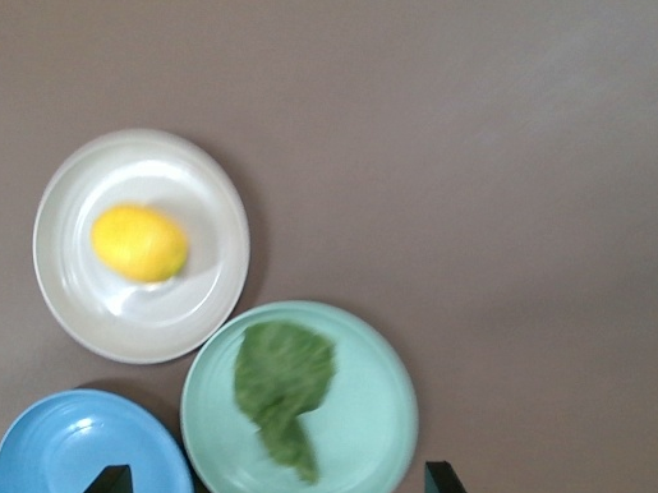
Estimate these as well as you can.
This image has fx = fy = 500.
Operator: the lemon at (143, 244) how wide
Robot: Side to side, the width of the lemon at (143, 244) is about 7.7 cm.
